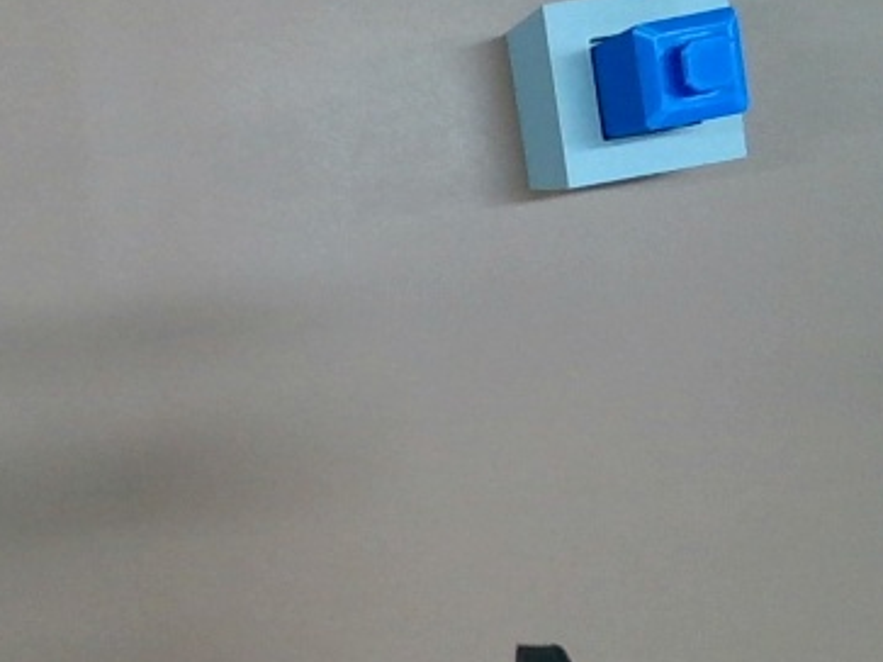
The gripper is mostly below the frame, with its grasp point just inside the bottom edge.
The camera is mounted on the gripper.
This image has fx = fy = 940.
* **Own-frame vertical gripper shift toward the small bright blue plastic block at (670,74):** up
* **remaining gripper advance to the small bright blue plastic block at (670,74):** 28.9 centimetres
* **the small bright blue plastic block at (670,74) sideways correction:** right: 17.4 centimetres
